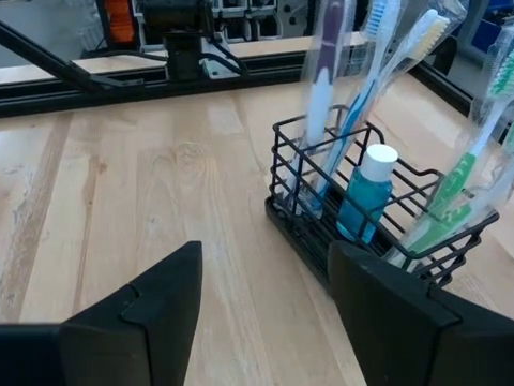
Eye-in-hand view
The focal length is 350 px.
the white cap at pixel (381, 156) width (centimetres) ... 2.2
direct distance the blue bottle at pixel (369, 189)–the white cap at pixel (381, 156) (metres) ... 0.027
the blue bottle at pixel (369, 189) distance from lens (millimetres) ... 261
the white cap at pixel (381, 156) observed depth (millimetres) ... 248
